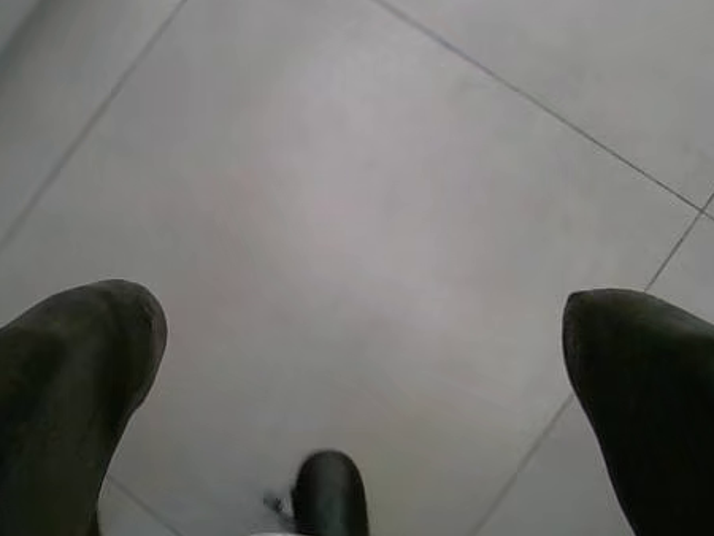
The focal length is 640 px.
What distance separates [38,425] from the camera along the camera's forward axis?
0.06 m

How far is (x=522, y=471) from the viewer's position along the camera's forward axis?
64.0 centimetres

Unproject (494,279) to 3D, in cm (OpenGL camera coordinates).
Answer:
(13.5, -1.1, -64.8)

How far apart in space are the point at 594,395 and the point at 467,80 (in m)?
0.61

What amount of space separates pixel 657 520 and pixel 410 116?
604 mm

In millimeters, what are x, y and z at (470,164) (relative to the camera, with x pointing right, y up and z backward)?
(114, 106, -654)

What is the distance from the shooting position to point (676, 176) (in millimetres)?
655

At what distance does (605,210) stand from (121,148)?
49.9cm

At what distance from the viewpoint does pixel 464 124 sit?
65.6 centimetres

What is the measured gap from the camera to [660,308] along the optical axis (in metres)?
0.09

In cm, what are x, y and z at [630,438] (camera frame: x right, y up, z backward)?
(3.5, -2.2, -8.6)

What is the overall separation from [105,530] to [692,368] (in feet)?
2.21

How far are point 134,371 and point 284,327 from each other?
557 mm

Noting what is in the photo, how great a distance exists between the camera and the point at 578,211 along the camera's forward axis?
65.2 cm

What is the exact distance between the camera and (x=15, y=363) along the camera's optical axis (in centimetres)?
6.6

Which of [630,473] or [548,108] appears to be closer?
[630,473]

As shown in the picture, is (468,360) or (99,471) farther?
(468,360)

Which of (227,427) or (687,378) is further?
(227,427)

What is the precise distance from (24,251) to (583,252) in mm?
573

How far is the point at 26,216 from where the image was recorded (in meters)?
0.66

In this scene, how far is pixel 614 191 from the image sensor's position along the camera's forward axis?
0.65m
